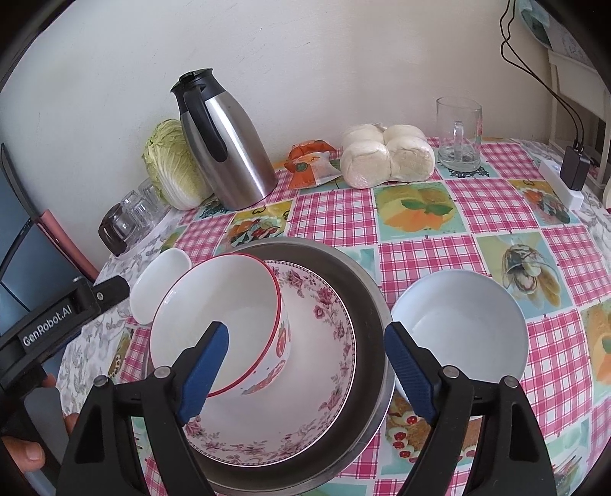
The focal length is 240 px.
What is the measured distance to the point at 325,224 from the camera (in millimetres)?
317

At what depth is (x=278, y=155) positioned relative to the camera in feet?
1.752

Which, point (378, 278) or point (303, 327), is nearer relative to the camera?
point (303, 327)

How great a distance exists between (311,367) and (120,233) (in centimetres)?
62.3

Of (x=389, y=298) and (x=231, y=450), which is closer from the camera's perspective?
(x=231, y=450)

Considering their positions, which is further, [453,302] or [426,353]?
[453,302]

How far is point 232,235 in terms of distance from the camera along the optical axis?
0.373 m

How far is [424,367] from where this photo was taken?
0.072 metres

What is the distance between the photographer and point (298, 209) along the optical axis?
1.174ft

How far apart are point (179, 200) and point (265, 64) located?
1.160 ft

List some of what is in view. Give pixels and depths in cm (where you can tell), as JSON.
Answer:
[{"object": "power strip", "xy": [572, 199]}, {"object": "square white bowl", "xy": [160, 278], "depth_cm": 30.2}, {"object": "glass mug", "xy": [458, 133]}, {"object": "floral plate", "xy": [324, 343], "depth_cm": 17.5}, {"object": "orange packet", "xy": [309, 164], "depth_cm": 36.5}, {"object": "round white bowl", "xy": [462, 324], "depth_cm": 15.7}]

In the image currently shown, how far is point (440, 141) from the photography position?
0.318 m

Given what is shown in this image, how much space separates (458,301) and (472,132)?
0.280 meters

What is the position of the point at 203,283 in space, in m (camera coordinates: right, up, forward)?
(-0.086, -0.018, 0.187)

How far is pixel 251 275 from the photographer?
0.586ft

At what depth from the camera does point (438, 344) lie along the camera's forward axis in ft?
0.520

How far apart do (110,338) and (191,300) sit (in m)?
0.320

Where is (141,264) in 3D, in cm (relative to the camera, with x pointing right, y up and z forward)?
(-36.4, -0.5, 43.2)
